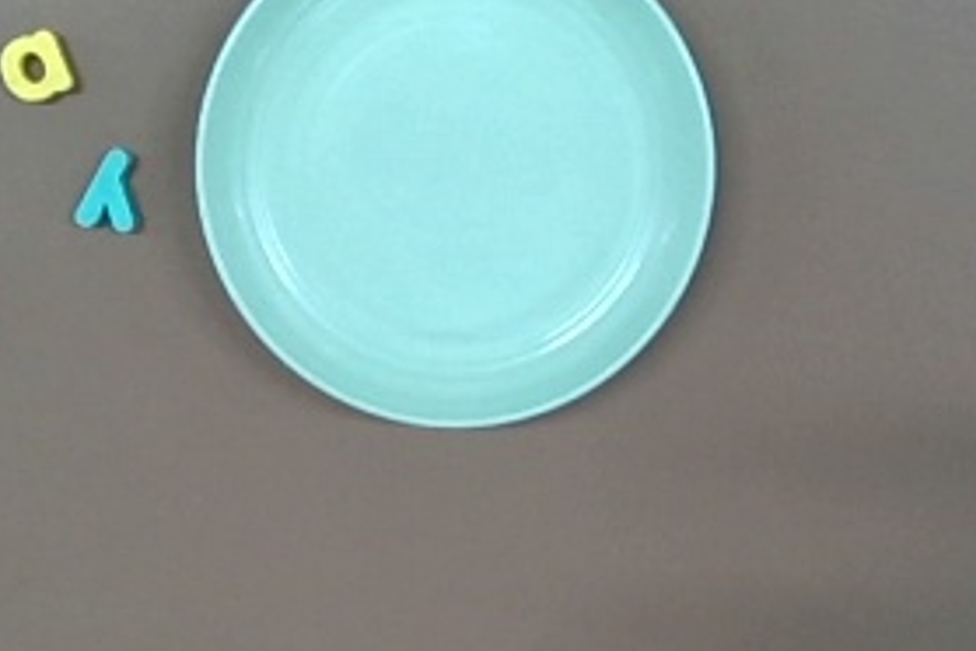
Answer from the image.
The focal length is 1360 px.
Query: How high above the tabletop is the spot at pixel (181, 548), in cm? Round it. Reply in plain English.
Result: Its height is 0 cm.
